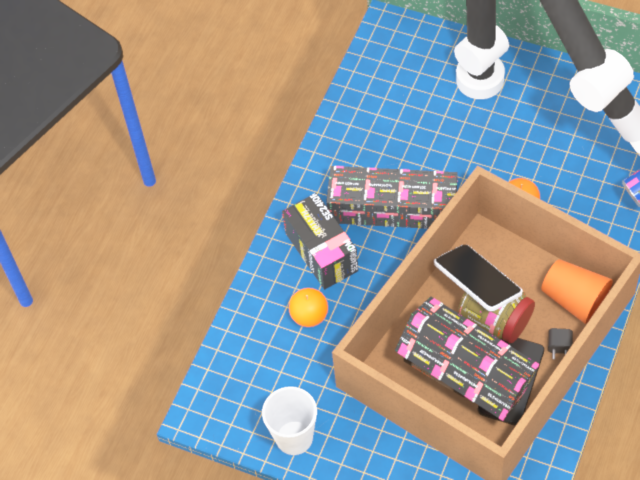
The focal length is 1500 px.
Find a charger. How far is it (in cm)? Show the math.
Position in the image: (559, 341)
Opposite edges: (560, 328), (560, 353)
Span in the image = 353 − 328 = 25 px
Physical span ≈ 3.9 cm
Depth = focal length × physical span ÷ span in the image = 1500 × 3.9 ÷ 25 = 234.0 cm
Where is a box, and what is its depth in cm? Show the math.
Position in the image: (466, 357)
Opposite edges: (408, 320), (523, 393)
Span in the image = √((523 − 408)² + (393 − 320)²) = 136 px
Physical span ≈ 19.9 cm
Depth = focal length × physical span ÷ span in the image = 1500 × 19.9 ÷ 136 = 219.5 cm
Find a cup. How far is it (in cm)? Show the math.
Position in the image: (290, 419)
Opposite edges: (278, 390), (307, 448)
Span in the image = √((307 − 278)² + (448 − 390)²) = 65 px
Physical span ≈ 9.8 cm
Depth = focal length × physical span ÷ span in the image = 1500 × 9.8 ÷ 65 = 226.2 cm
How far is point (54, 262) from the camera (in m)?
3.196
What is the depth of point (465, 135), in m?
2.565
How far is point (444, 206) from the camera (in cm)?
241.7
